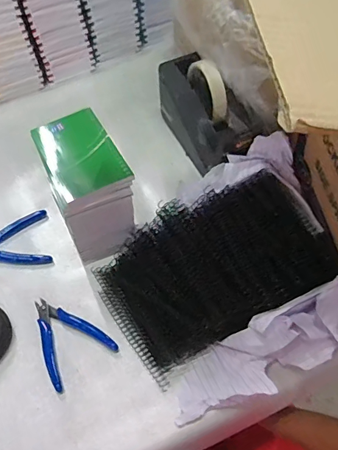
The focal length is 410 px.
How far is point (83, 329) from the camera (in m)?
0.494
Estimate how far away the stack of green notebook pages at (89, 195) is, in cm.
54.0
